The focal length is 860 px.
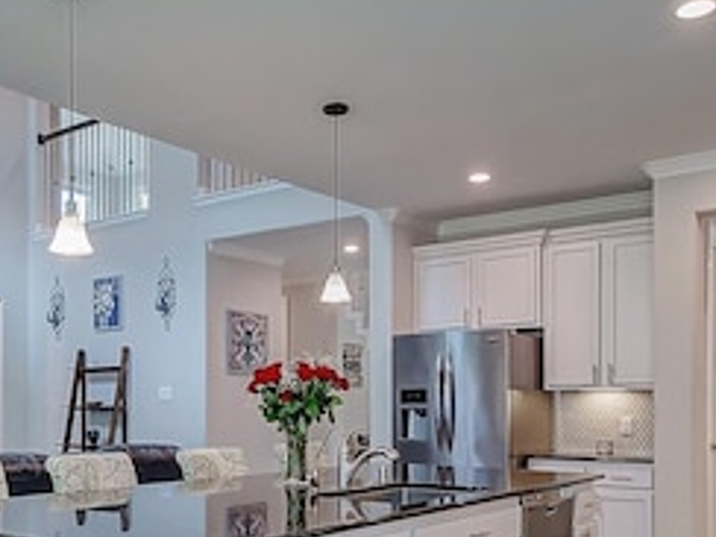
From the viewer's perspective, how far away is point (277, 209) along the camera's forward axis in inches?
277

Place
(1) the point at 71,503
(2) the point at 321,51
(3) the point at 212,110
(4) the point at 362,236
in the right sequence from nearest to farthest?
(1) the point at 71,503 < (2) the point at 321,51 < (3) the point at 212,110 < (4) the point at 362,236

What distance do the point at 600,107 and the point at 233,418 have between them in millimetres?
4725

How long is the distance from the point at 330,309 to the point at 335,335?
318 millimetres

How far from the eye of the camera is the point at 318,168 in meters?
5.17

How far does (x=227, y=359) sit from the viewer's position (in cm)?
769

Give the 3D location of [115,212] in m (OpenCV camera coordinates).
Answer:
(-2.37, -0.53, 8.22)

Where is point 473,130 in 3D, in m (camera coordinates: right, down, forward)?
(0.55, -0.67, 4.51)

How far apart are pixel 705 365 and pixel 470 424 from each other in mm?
1418

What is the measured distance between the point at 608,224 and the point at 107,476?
365 cm

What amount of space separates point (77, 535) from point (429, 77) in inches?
97.2

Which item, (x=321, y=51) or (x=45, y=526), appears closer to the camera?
(x=45, y=526)

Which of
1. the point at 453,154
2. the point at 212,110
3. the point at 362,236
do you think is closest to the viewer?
the point at 212,110

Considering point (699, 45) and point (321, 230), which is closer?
point (699, 45)

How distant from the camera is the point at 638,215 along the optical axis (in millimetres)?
5929

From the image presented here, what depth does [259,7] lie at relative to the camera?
120 inches

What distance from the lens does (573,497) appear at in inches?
158

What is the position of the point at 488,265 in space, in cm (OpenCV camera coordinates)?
(87, 0, 615)

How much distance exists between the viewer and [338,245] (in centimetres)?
759

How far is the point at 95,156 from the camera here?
8.54 metres

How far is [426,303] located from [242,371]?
2.31 meters

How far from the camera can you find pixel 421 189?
5742 millimetres

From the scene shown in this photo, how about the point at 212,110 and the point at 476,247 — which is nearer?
the point at 212,110
